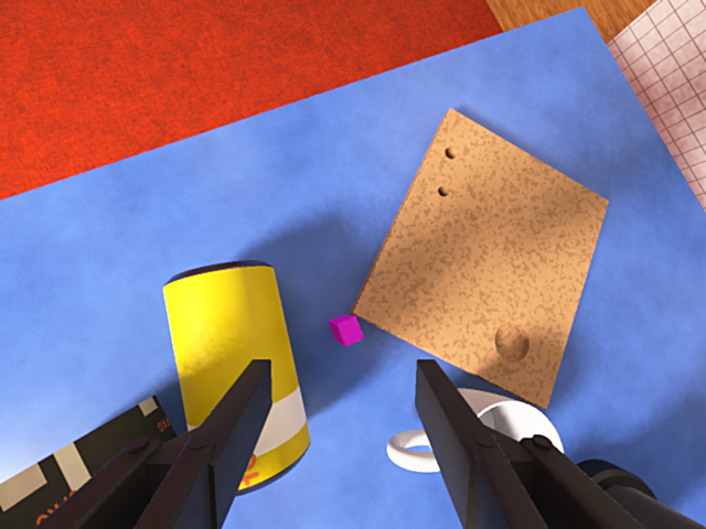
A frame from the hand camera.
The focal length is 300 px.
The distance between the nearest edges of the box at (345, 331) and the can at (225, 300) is 3.0 cm.
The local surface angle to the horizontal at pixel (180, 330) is 41 degrees.
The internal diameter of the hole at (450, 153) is 1.1 cm.
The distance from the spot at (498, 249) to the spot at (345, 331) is 15.5 cm.
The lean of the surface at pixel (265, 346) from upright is 51 degrees.
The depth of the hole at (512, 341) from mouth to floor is 0.6 cm.
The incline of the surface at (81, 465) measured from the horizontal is 90 degrees.
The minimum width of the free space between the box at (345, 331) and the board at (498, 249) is 0.5 cm.
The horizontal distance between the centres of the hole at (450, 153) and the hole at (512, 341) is 16.8 cm.
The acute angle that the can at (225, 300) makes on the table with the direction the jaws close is 76 degrees.
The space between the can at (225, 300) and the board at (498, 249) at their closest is 5.1 cm.
